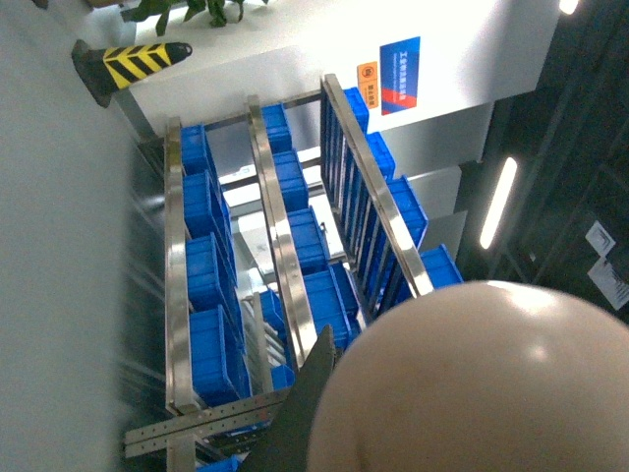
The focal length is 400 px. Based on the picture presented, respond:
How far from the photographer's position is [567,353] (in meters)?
0.066

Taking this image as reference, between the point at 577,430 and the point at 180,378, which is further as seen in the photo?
the point at 180,378

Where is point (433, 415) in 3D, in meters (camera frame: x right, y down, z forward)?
(0.018, 0.029, 0.066)

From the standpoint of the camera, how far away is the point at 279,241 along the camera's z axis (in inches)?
79.26

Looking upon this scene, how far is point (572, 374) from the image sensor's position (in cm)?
6.4

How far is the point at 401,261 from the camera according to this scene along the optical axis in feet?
5.954

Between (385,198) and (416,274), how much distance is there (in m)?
0.475

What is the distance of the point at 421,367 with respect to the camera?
0.072 m

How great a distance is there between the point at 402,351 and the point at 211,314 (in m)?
1.887

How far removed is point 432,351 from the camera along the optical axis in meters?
0.073

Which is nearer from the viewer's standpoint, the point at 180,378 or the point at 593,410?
the point at 593,410

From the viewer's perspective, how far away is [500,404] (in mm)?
63

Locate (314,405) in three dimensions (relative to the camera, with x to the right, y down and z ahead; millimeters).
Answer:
(-2, 35, 86)

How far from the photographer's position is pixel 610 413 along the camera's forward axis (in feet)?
0.199

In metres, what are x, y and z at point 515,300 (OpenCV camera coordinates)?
(0.037, 0.011, 0.076)

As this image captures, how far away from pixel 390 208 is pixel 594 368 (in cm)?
194.7

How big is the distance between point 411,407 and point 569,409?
2.4cm

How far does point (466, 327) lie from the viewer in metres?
0.073

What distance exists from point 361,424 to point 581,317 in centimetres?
4.5
